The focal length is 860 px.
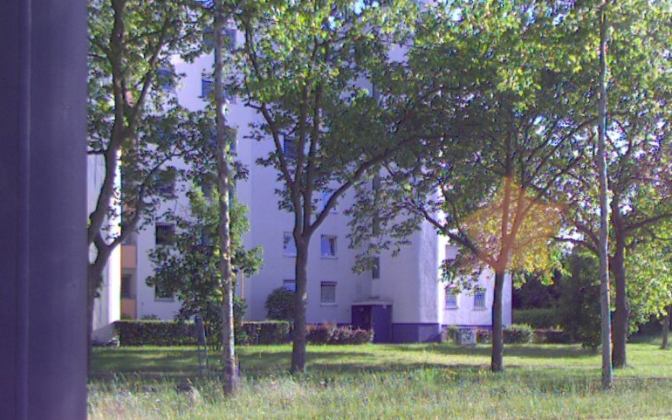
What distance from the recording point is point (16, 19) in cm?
190

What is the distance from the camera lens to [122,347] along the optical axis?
107 ft

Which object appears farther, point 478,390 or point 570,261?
point 570,261

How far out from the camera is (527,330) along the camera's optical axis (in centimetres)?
5532

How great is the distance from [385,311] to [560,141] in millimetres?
23325

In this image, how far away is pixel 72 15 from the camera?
206 centimetres

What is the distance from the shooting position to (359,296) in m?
52.7

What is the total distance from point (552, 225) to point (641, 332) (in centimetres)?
3137

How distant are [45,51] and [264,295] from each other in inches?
1835

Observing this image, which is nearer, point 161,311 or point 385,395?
point 385,395

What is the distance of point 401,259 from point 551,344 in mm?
10334

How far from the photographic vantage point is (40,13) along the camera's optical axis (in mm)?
1942

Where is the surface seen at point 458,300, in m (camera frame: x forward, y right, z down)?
(58.89, 8.51, 6.07)

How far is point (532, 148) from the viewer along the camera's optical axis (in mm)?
34117

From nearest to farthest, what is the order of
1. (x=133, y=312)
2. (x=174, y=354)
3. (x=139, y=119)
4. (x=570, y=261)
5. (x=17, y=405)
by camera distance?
(x=17, y=405)
(x=139, y=119)
(x=174, y=354)
(x=133, y=312)
(x=570, y=261)

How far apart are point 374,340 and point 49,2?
41.7 metres

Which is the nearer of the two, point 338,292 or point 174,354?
point 174,354

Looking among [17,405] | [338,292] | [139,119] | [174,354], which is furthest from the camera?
[338,292]

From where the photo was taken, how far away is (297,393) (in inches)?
595

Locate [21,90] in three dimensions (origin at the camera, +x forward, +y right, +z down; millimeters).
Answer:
(1903, -675, -240)

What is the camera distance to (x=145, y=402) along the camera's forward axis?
11602mm

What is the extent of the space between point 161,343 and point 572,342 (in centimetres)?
2432

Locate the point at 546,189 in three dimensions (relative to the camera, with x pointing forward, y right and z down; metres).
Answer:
(37.84, 9.26, -0.79)
